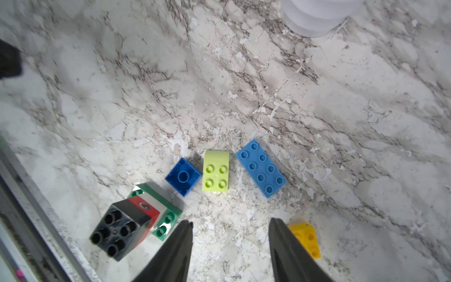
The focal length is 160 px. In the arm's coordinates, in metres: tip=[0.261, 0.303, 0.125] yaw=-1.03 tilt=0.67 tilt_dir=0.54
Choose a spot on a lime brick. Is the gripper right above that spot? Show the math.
Lime brick: at (215, 171)
Where the gripper would land: (226, 200)
Gap right in the image ≈ -0.013 m
Gap up in the image ≈ 0.035 m
Image right, in the arm's axes = (cos(yaw), sin(yaw)) = (cos(-1.03), sin(-1.03)) = (0.515, -0.857)
Image up, in the arm's axes = (-sin(yaw), cos(yaw)) = (0.857, 0.515)
Move = gap right × image right + gap up × image up = -0.013 × (0.515, -0.857) + 0.035 × (0.857, 0.515) = (0.023, 0.029) m
Goal = tip + move = (0.261, 0.303) + (0.023, 0.029) = (0.284, 0.332) m
Distance to move = √(0.023² + 0.029²) = 0.037 m
Lined up (within 0.02 m)? 0.037 ≥ 0.02, so no
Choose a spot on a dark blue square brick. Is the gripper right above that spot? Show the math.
Dark blue square brick: at (183, 176)
Where the gripper would land: (226, 200)
Gap right in the image ≈ -0.054 m
Gap up in the image ≈ 0.029 m
Image right, in the arm's axes = (cos(yaw), sin(yaw)) = (cos(-1.03), sin(-1.03)) = (0.515, -0.857)
Image up, in the arm's axes = (-sin(yaw), cos(yaw)) = (0.857, 0.515)
Move = gap right × image right + gap up × image up = -0.054 × (0.515, -0.857) + 0.029 × (0.857, 0.515) = (-0.003, 0.061) m
Goal = tip + move = (0.261, 0.303) + (-0.003, 0.061) = (0.258, 0.364) m
Distance to move = √((-0.003)² + 0.061²) = 0.061 m
Lined up (within 0.02 m)? 0.061 ≥ 0.02, so no
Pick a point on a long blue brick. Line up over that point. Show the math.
Long blue brick: at (261, 168)
Where the gripper would land: (226, 200)
Gap right in the image ≈ 0.043 m
Gap up in the image ≈ 0.038 m
Image right, in the arm's axes = (cos(yaw), sin(yaw)) = (cos(-1.03), sin(-1.03)) = (0.515, -0.857)
Image up, in the arm's axes = (-sin(yaw), cos(yaw)) = (0.857, 0.515)
Move = gap right × image right + gap up × image up = 0.043 × (0.515, -0.857) + 0.038 × (0.857, 0.515) = (0.055, -0.017) m
Goal = tip + move = (0.261, 0.303) + (0.055, -0.017) = (0.316, 0.286) m
Distance to move = √(0.055² + (-0.017)²) = 0.058 m
Lined up before the move (within 0.02 m)? 0.058 ≥ 0.02, so no
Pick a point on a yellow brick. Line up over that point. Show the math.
Yellow brick: at (306, 240)
Where the gripper would land: (226, 200)
Gap right in the image ≈ 0.092 m
Gap up in the image ≈ -0.038 m
Image right, in the arm's axes = (cos(yaw), sin(yaw)) = (cos(-1.03), sin(-1.03)) = (0.515, -0.857)
Image up, in the arm's axes = (-sin(yaw), cos(yaw)) = (0.857, 0.515)
Move = gap right × image right + gap up × image up = 0.092 × (0.515, -0.857) + (-0.038) × (0.857, 0.515) = (0.015, -0.098) m
Goal = tip + move = (0.261, 0.303) + (0.015, -0.098) = (0.276, 0.205) m
Distance to move = √(0.015² + (-0.098)²) = 0.099 m
Lined up before the move (within 0.02 m)? 0.099 ≥ 0.02, so no
